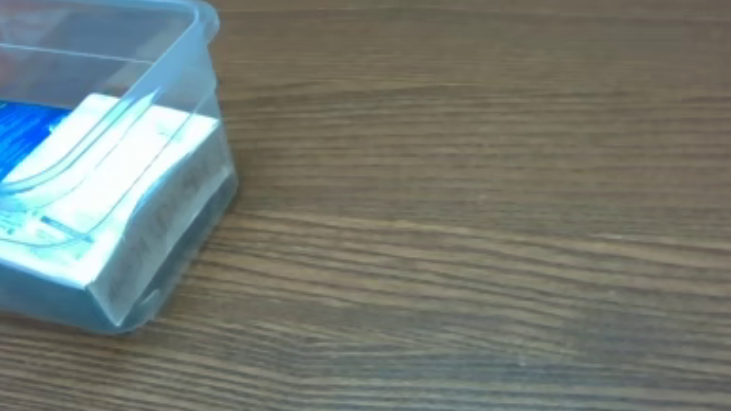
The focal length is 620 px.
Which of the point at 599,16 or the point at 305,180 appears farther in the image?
the point at 599,16

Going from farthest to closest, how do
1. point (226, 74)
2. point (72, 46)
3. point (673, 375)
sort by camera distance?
point (226, 74), point (72, 46), point (673, 375)

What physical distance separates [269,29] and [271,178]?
0.167 metres

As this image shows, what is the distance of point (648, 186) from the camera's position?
0.996 feet

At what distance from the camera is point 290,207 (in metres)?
0.318

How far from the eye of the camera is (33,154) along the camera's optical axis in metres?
0.289

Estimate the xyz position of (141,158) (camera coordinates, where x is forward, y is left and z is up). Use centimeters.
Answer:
(28.4, 10.3, 2.1)

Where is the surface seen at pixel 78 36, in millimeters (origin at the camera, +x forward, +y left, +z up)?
(311, 143, 84)

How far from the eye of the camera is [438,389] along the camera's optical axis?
23.6cm

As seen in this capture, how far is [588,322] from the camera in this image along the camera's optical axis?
0.822 feet

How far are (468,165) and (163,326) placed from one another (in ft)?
0.565

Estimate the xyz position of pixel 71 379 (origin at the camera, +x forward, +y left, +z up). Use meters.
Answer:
(0.257, 0.125, -0.074)

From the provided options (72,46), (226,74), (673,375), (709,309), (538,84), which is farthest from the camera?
(226,74)

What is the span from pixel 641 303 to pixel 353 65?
0.241 meters

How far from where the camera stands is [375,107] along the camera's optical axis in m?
0.375

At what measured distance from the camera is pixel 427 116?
0.362 m

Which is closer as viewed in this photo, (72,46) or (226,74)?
(72,46)

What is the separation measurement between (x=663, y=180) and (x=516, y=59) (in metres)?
0.134

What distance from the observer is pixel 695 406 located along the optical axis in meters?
0.219

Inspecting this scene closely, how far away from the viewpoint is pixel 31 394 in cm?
25.3

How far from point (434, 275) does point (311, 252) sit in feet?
0.199

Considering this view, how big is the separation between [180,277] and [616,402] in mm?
196

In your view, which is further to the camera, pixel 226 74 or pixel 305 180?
pixel 226 74
